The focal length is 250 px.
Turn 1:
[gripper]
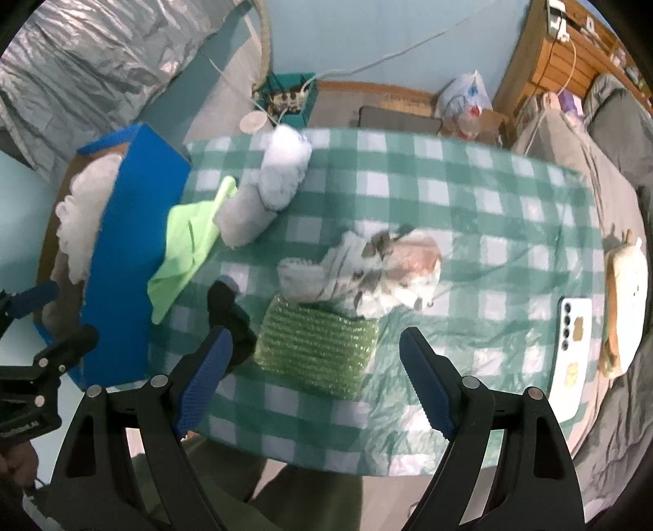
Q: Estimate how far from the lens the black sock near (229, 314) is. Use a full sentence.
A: From the lens, the black sock near (229, 314) is about 229 millimetres away.
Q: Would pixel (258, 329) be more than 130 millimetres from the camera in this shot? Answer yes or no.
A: Yes.
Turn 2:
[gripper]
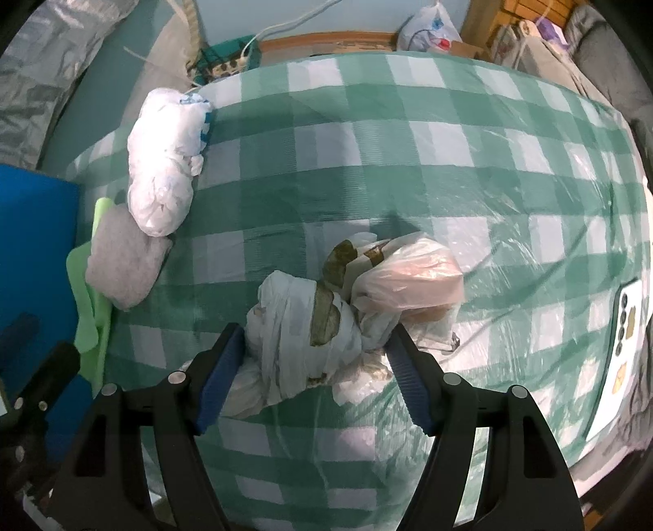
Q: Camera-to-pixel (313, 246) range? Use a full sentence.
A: The range from the camera to pixel (313, 246) is 129 millimetres.
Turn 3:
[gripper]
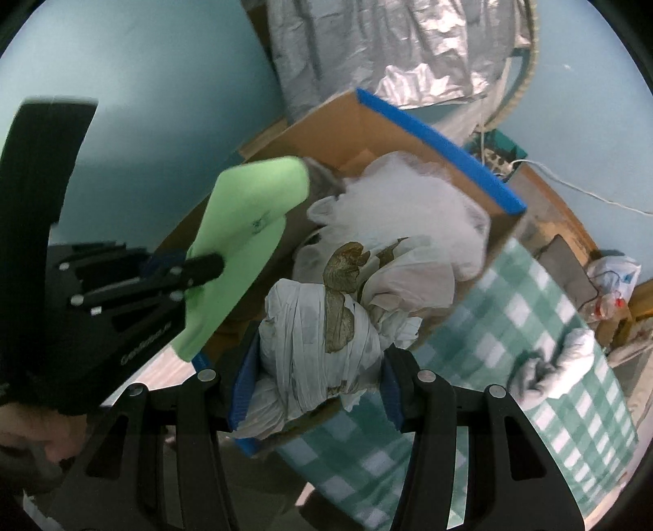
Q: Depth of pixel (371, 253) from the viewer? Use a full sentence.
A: Seen from the camera, pixel (371, 253) lies at a depth of 103 millimetres.
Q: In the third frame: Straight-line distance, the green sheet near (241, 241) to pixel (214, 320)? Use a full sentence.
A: A straight line from the green sheet near (241, 241) to pixel (214, 320) would be 64 millimetres long.
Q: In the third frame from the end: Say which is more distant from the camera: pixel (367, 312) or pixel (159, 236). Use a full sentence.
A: Given pixel (367, 312) and pixel (159, 236), the farther one from the lens is pixel (159, 236).
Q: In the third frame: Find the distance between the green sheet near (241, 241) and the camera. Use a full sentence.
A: Relative to the camera, the green sheet near (241, 241) sits at a depth of 168 millimetres.
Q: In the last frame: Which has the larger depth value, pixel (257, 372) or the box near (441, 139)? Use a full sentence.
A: Between pixel (257, 372) and the box near (441, 139), the one lying at greater depth is the box near (441, 139).
